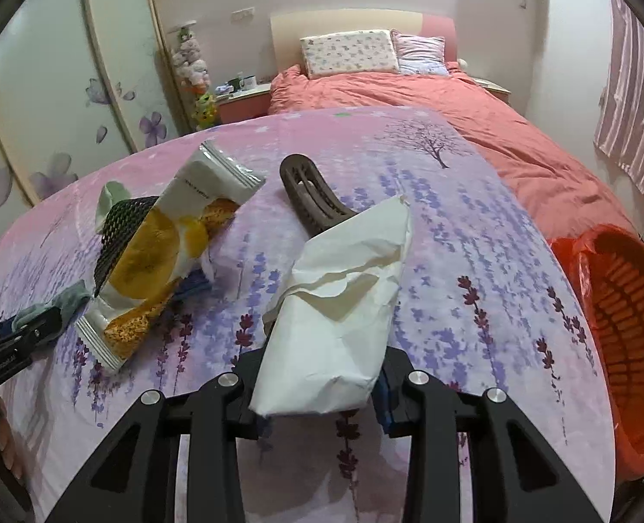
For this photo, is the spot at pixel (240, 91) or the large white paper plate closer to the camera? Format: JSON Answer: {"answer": null}
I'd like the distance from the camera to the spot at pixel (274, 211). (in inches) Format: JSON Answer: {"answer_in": 7.7}
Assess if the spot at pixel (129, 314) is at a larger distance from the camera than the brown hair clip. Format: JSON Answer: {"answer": false}
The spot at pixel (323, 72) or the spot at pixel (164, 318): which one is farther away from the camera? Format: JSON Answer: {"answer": "spot at pixel (323, 72)"}
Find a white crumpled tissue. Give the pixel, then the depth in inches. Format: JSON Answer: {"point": [342, 293], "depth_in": 3.6}
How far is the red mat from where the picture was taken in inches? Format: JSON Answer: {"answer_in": null}
